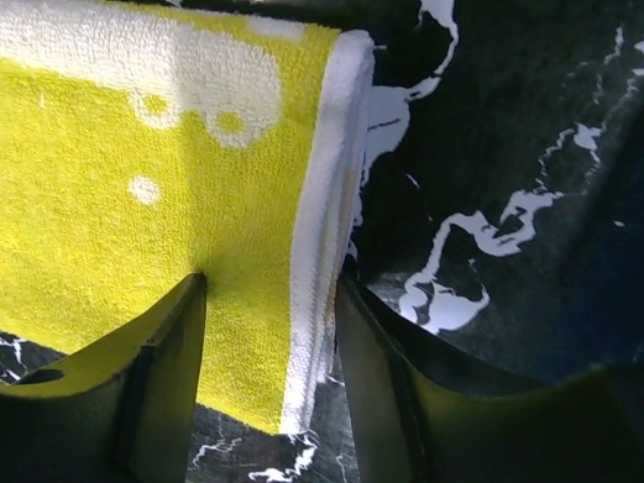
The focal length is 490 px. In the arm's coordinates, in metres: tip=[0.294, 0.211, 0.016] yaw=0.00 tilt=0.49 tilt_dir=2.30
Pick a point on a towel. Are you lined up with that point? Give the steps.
Towel: at (79, 151)
Spot straight below the gripper: (269, 286)
Gap right in the picture ≈ -0.054 m
Gap up in the picture ≈ 0.041 m
Picture right, in the arm's axes = (cos(yaw), sin(yaw)) = (cos(0.00), sin(0.00)) = (1.000, 0.000)
Picture up, in the arm's axes = (-sin(yaw), cos(yaw)) = (0.000, 1.000)
Move = gap right × picture right + gap up × picture up = -0.054 × (1.000, 0.000) + 0.041 × (0.000, 1.000) = (-0.054, 0.041) m
Target = tip + move = (0.294, 0.211) + (-0.054, 0.041) = (0.240, 0.252) m
Length of the move = √((-0.054)² + 0.041²) = 0.068 m
Lined up (within 0.02 m)? 0.068 ≥ 0.02, so no
